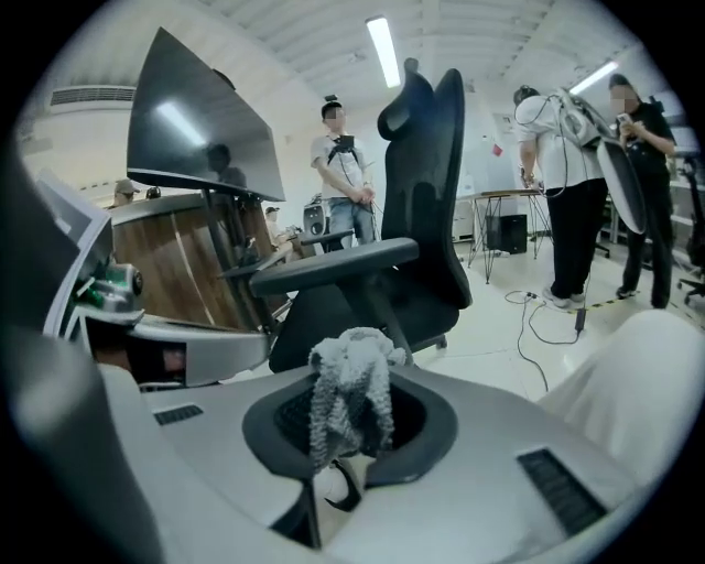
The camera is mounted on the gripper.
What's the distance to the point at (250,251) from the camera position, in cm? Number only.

70.7

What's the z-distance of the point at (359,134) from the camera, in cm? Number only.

232.7

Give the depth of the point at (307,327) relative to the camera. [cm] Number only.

42.4

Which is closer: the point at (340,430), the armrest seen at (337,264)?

point at (340,430)

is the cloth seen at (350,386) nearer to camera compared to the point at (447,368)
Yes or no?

yes

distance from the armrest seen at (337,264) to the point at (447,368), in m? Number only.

0.745

